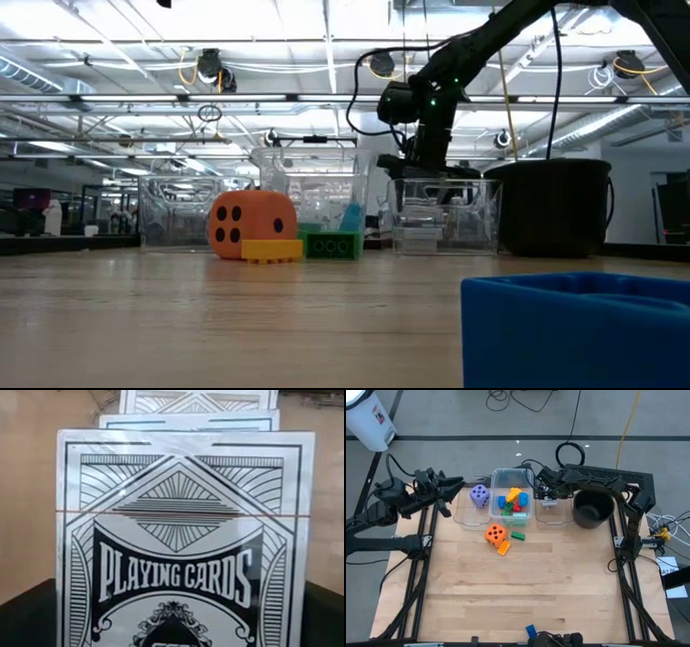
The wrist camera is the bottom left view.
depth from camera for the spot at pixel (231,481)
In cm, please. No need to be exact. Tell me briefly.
Somewhere near 9 cm.
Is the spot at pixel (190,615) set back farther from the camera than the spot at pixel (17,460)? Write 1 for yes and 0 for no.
0
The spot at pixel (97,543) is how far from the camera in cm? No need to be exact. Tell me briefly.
Close to 9 cm.
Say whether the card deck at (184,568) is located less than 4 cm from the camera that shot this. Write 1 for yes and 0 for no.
0
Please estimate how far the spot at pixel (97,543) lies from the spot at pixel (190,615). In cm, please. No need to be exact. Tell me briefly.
Just about 3 cm.
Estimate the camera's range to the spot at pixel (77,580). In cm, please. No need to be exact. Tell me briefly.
Approximately 9 cm.
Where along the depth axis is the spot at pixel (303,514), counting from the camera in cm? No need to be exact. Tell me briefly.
9 cm, roughly.
